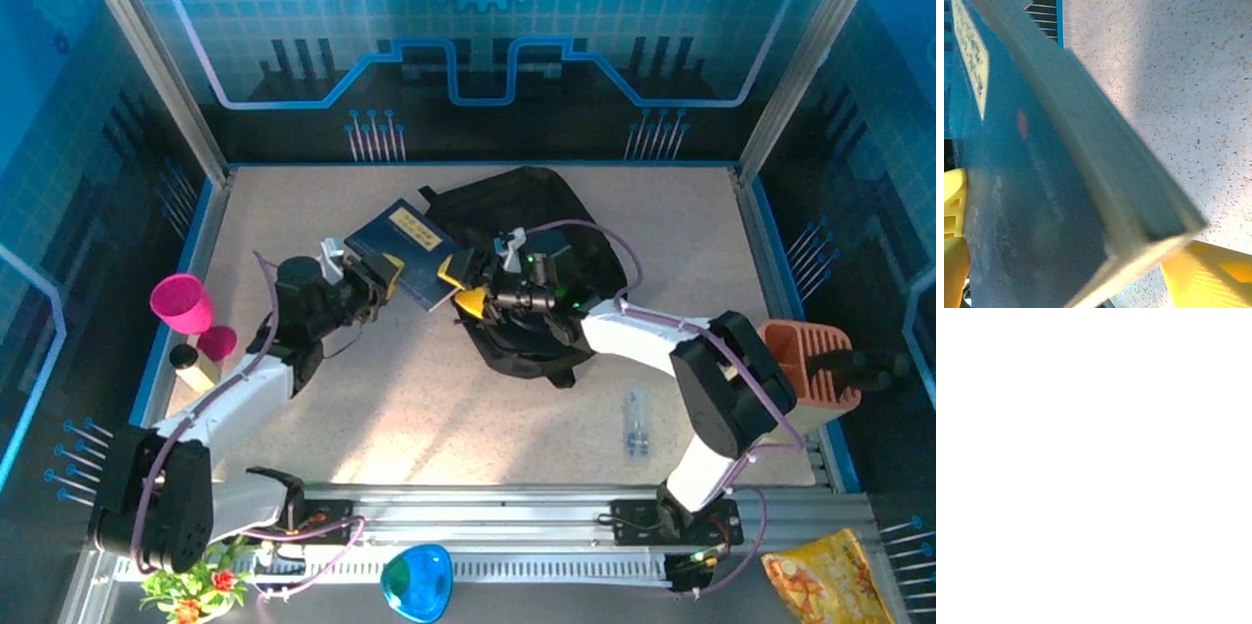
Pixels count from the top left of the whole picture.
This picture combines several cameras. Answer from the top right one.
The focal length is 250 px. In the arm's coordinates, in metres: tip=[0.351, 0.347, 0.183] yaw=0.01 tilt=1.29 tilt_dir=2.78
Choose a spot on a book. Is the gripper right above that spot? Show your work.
Book: at (1048, 193)
Spot straight below the gripper: (1065, 249)
Gap right in the picture ≈ 0.037 m (measured in the arm's xy plane; from this camera angle, the point appears left of the landing spot)
Gap up in the picture ≈ 0.032 m
Picture right, in the arm's axes = (cos(yaw), sin(yaw)) = (cos(0.01), sin(0.01)) = (1.000, 0.010)
Picture up, in the arm's axes = (-sin(yaw), cos(yaw)) = (-0.010, 1.000)
Move = gap right · picture right + gap up · picture up = 0.037 · (1.000, 0.010) + 0.032 · (-0.010, 1.000) = (0.037, 0.032) m
New position = tip + move = (0.351, 0.347) + (0.037, 0.032) = (0.388, 0.379) m
Length of the move = √(0.037² + 0.032²) = 0.049 m
Lined up (within 0.02 m)? 0.049 ≥ 0.02, so no
